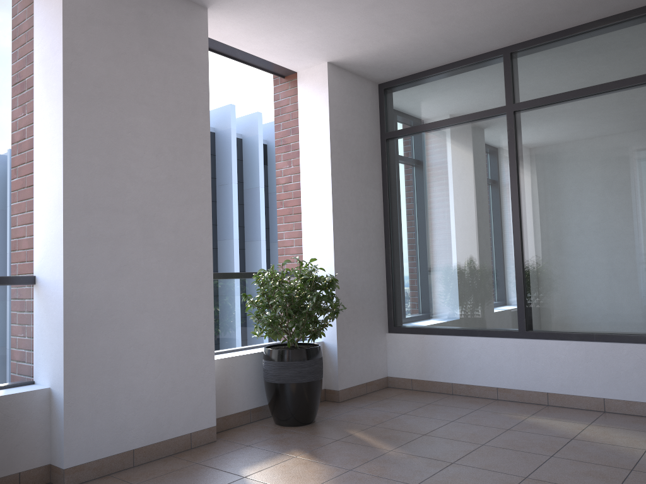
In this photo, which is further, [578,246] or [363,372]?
[363,372]

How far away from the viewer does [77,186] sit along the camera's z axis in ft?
9.94

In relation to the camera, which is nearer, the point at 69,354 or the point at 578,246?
the point at 69,354

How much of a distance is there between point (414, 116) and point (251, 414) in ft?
9.84

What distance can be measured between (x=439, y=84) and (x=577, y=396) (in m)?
2.85

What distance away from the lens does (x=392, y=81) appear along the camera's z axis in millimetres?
5331

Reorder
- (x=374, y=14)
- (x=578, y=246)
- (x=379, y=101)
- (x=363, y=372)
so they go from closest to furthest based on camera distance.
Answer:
1. (x=374, y=14)
2. (x=578, y=246)
3. (x=363, y=372)
4. (x=379, y=101)

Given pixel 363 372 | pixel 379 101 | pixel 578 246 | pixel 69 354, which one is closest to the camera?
pixel 69 354

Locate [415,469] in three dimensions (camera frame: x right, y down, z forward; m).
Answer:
(0.49, 1.22, 2.99)

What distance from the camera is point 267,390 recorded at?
3.98 meters

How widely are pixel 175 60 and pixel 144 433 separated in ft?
7.55

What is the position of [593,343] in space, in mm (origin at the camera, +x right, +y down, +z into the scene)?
(1986, 744, 4110)

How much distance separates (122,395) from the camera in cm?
315

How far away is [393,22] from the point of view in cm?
412

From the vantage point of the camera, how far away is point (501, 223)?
4.64m

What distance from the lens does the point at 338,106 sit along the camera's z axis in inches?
193

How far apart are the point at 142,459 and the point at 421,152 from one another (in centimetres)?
343

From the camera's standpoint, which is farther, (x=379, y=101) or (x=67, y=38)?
(x=379, y=101)

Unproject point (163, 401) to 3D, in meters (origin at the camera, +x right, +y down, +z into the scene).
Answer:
(-0.95, 0.96, 3.35)

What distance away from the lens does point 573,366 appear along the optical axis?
4.19m

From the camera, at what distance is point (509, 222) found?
15.1 ft

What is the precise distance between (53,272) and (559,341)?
3530 millimetres

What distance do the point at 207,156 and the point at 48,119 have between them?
99 centimetres
